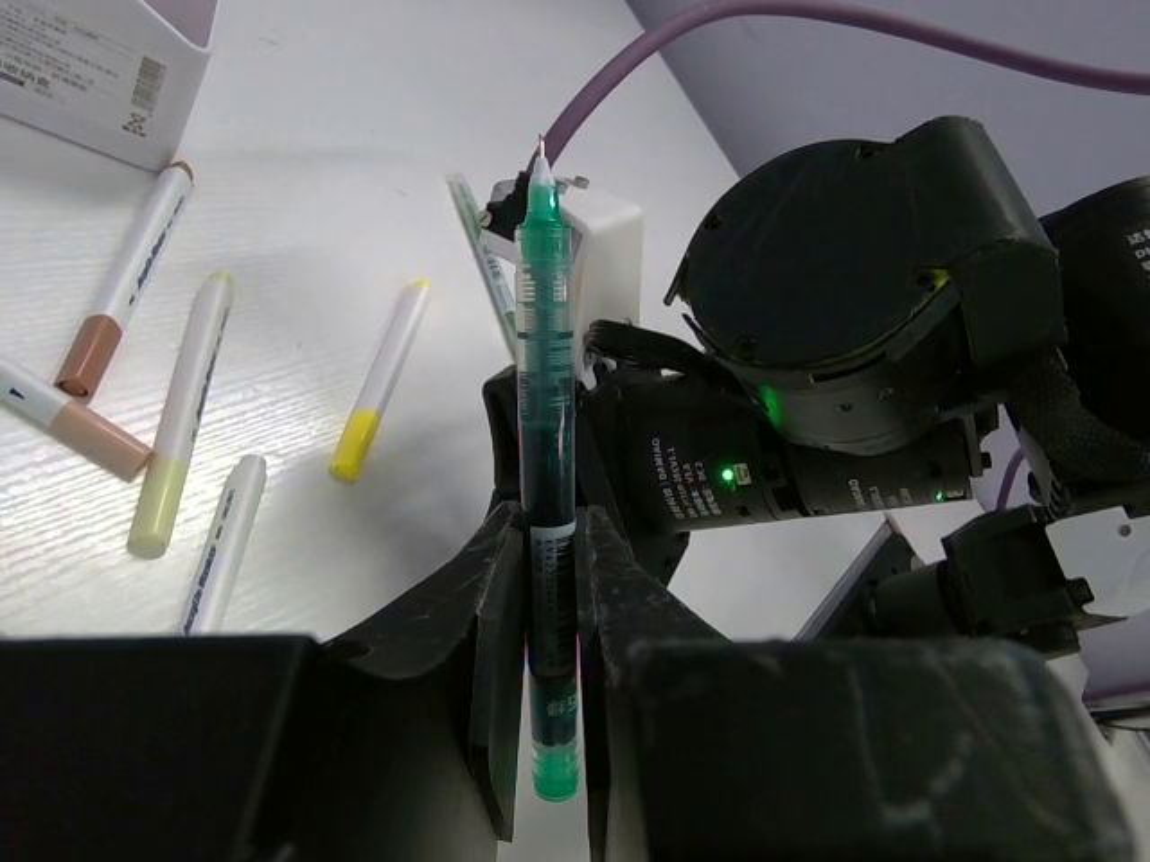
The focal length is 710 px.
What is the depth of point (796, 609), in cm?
46.3
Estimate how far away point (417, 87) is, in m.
0.45
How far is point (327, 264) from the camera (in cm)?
34.7
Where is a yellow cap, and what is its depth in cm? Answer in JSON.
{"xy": [362, 430], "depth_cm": 30.9}
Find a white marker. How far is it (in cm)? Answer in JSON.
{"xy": [162, 492], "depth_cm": 24.8}
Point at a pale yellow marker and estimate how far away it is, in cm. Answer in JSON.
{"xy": [408, 309], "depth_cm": 36.0}
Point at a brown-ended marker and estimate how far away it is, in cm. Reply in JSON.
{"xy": [101, 331], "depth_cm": 25.7}
